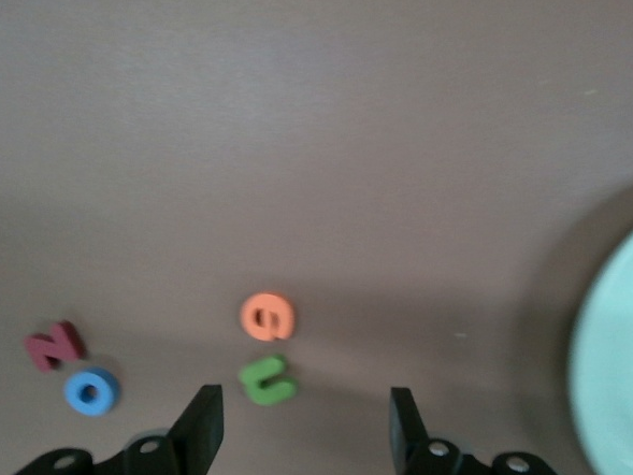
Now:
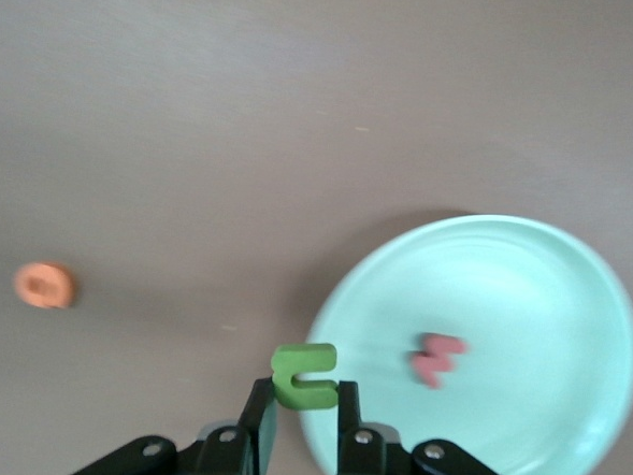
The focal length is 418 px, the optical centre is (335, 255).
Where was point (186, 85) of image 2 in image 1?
[397, 80]
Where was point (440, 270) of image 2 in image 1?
out of view
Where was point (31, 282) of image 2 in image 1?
[256, 314]
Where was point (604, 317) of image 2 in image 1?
out of view
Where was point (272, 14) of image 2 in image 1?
out of view
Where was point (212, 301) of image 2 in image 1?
[443, 311]
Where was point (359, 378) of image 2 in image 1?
[621, 378]
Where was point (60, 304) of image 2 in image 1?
[286, 335]
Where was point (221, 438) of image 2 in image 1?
on the gripper
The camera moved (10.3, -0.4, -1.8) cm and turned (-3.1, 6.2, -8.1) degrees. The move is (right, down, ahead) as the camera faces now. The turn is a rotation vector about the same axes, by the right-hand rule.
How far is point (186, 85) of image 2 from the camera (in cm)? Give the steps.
In image 1: (397, 80)
Lens distortion: small
Without the rotation = (397, 80) rotated by (3.1, -6.2, 8.1) degrees = (378, 63)
Parallax in x = 378 − 186 = 192 px
Pixels from centre = 378 − 335 = 43 px
Depth = (focal length × move right − pixels from centre × move ahead) / parallax = (418 × 10.3 − 43 × (-1.8)) / 192 = (4305.4 − (-77.4)) / 192 = 4382.8 / 192 = 22.8 cm
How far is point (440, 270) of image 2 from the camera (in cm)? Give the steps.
In image 1: out of view, so can't triangulate
Depth by eye ≈ 24.3 cm
